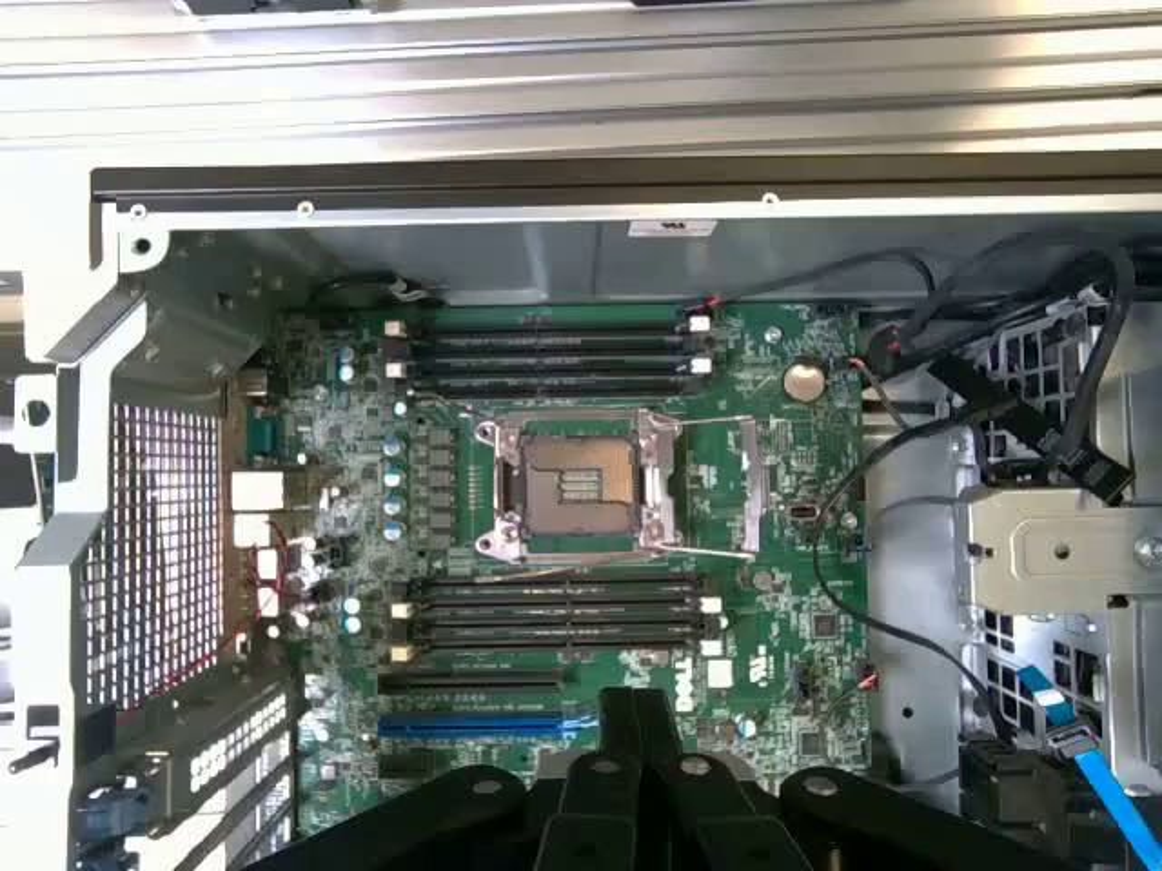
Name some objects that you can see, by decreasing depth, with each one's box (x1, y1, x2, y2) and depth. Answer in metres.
- black RAM slot: [419, 357, 694, 385], 0.360 m
- black RAM slot: [416, 374, 697, 399], 0.360 m
- black RAM slot: [416, 350, 692, 377], 0.360 m
- black RAM slot: [410, 332, 712, 359], 0.359 m
- black RAM slot: [414, 323, 704, 350], 0.359 m
- metal CPU socket: [476, 408, 681, 564], 0.357 m
- green motherboard: [247, 303, 868, 835], 0.355 m
- black RAM slot: [419, 602, 697, 626], 0.355 m
- black RAM slot: [410, 579, 699, 604], 0.355 m
- black RAM slot: [412, 568, 703, 592], 0.354 m
- black RAM slot: [418, 622, 703, 651], 0.352 m
- black power cable: [873, 241, 1162, 377], 0.350 m
- black RAM slot: [378, 670, 565, 695], 0.349 m
- blue PCIe slot: [378, 711, 592, 739], 0.346 m
- black power cable: [305, 270, 428, 308], 0.323 m
- black power cable: [690, 247, 937, 308], 0.269 m

